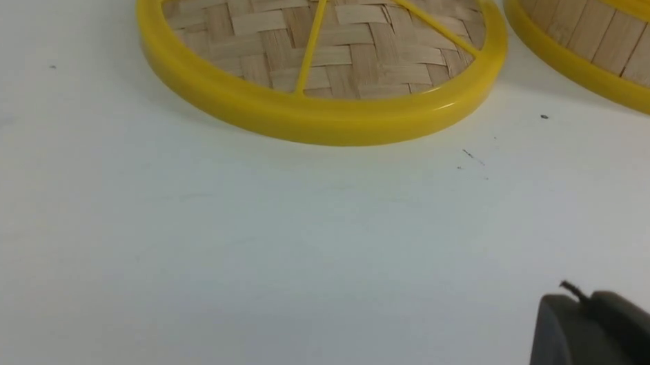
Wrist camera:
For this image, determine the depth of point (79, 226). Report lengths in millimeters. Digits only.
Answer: 260
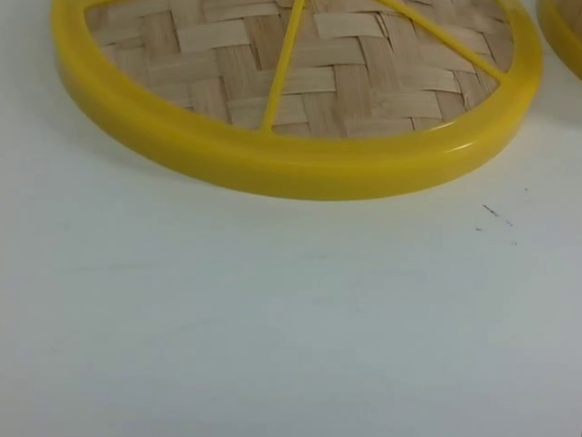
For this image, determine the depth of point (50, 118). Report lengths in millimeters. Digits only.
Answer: 333
